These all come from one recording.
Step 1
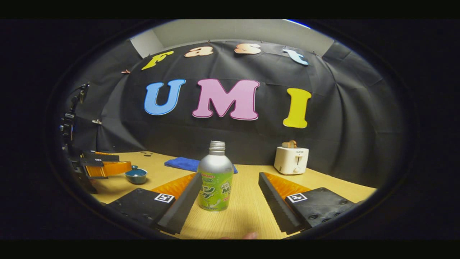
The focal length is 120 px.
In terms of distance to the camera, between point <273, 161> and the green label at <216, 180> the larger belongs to point <273, 161>.
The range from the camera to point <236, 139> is 0.623m.
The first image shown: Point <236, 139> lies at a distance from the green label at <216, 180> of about 0.451m.
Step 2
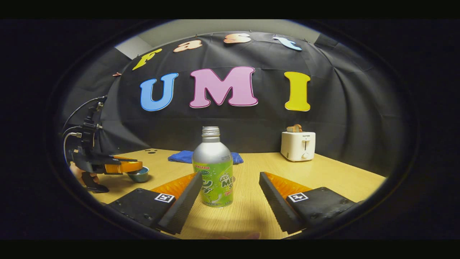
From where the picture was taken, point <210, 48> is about 0.520m away.
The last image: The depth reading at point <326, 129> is 0.561m.
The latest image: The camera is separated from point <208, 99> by 0.571m.
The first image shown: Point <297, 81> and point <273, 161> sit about 0.596m from each other.
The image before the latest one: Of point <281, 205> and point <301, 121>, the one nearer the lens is point <281, 205>.
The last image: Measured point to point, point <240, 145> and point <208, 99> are 0.320m apart.
